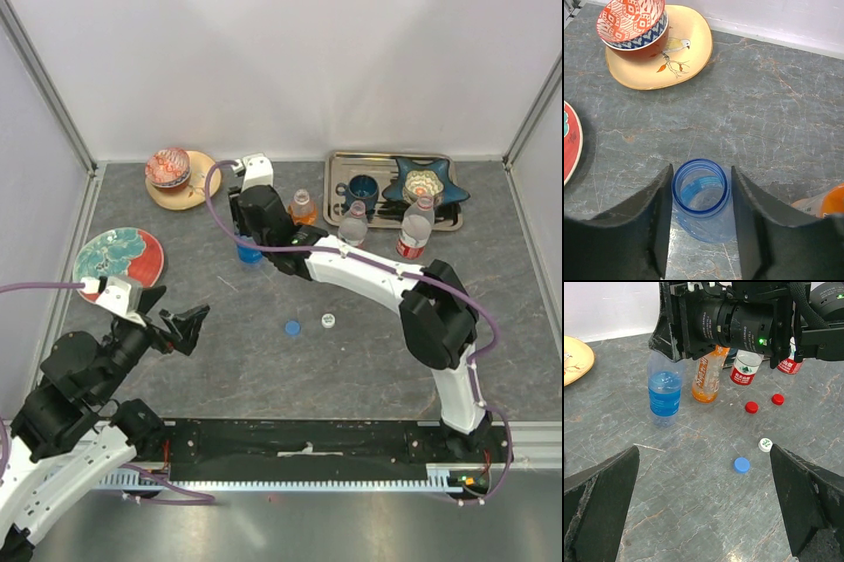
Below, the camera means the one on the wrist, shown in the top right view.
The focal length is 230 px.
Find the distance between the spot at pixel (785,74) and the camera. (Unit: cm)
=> 39.8 centimeters
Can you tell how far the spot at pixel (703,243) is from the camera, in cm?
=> 30.5 centimeters
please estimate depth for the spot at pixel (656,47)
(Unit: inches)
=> 14.9 inches
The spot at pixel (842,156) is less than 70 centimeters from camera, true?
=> yes
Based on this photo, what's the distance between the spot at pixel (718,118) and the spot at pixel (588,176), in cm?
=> 22.6 centimeters
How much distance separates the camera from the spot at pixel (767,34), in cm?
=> 43.4 centimeters
